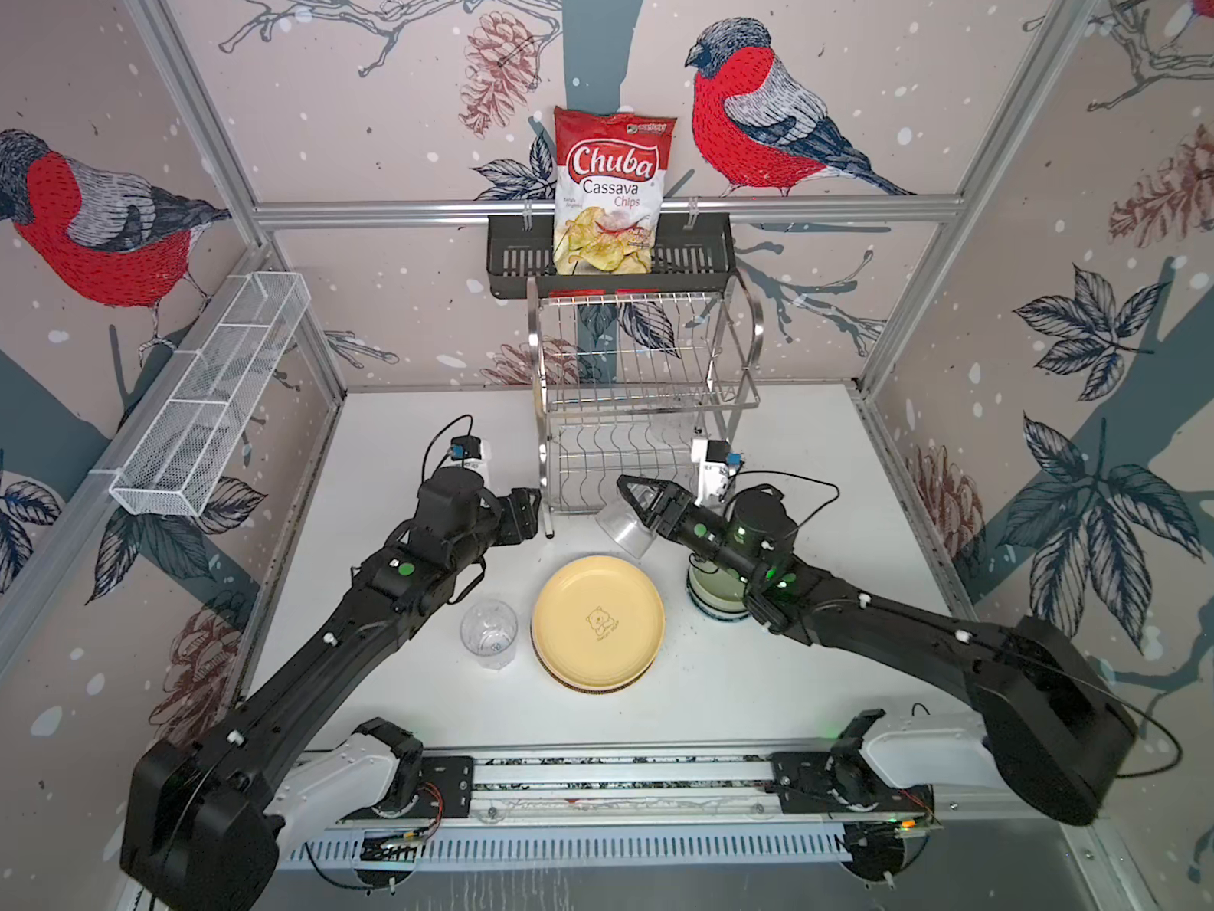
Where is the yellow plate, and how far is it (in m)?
(597, 623), 0.862 m
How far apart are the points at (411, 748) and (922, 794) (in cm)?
66.2
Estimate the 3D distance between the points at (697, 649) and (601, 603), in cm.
16.6
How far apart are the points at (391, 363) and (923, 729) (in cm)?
111.0
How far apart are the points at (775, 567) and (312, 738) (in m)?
0.492
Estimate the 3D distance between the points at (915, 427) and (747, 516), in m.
0.717
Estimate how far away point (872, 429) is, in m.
1.189
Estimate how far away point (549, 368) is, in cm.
125.6
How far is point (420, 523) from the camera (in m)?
0.592
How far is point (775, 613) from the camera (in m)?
0.624
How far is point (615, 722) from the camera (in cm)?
80.1
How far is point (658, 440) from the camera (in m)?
1.070
